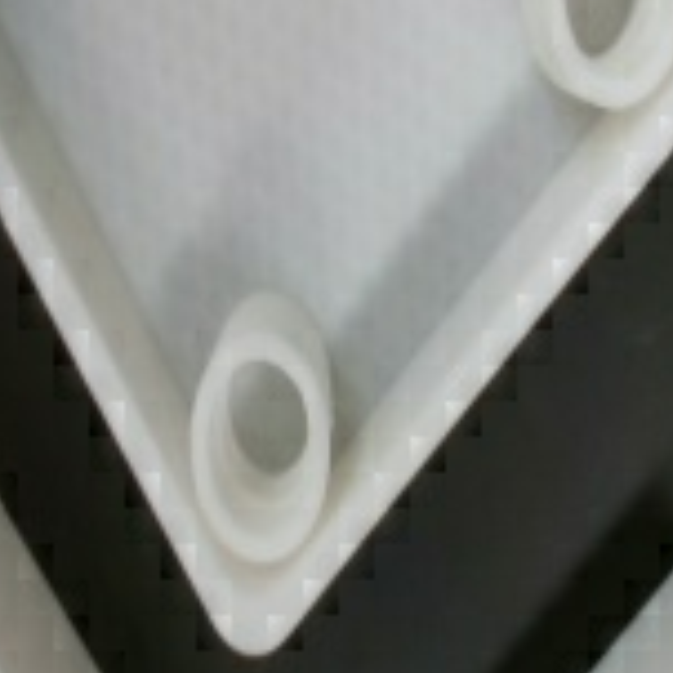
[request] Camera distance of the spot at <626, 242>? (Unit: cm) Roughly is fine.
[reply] The camera is 19cm from the spot at <626, 242>.
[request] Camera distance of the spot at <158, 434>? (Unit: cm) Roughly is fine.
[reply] The camera is 17cm from the spot at <158, 434>.
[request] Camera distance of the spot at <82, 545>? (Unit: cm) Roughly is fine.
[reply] The camera is 20cm from the spot at <82, 545>.
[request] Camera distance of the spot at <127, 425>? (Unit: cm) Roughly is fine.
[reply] The camera is 17cm from the spot at <127, 425>.
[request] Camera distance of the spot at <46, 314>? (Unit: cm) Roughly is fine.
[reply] The camera is 19cm from the spot at <46, 314>.
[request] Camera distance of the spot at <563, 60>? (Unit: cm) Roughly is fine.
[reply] The camera is 15cm from the spot at <563, 60>.
